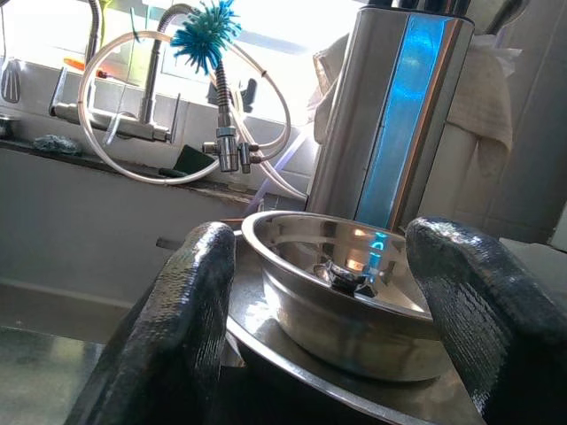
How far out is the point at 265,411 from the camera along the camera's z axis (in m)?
0.14

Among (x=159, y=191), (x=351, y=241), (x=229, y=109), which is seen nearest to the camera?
(x=351, y=241)

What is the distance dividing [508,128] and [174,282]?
1.713 feet

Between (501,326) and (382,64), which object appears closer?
(501,326)

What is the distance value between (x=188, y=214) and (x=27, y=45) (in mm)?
396

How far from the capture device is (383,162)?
340 millimetres

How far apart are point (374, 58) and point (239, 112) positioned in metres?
0.30

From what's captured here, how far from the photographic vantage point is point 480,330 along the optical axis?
0.07 metres

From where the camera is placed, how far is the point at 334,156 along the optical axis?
35.7 cm

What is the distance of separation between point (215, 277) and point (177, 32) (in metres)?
0.40

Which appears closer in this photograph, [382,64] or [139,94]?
[382,64]

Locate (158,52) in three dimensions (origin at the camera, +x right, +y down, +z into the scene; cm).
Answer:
(-19.6, -23.7, 53.5)

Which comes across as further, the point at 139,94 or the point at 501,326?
the point at 139,94

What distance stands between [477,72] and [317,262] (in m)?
0.40

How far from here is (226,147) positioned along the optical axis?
422 mm

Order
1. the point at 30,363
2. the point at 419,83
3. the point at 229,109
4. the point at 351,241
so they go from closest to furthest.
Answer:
the point at 30,363 < the point at 351,241 < the point at 419,83 < the point at 229,109

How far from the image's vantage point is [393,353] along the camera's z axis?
15.1 centimetres

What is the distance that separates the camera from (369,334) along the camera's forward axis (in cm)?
14.7

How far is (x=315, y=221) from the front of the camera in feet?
0.79

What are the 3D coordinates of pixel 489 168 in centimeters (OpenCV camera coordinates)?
(28.6, -5.3, 48.5)

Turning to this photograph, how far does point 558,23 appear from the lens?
60.0 centimetres

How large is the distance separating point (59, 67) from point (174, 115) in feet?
0.73

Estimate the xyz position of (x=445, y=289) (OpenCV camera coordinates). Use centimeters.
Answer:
(3.7, 1.9, 8.0)
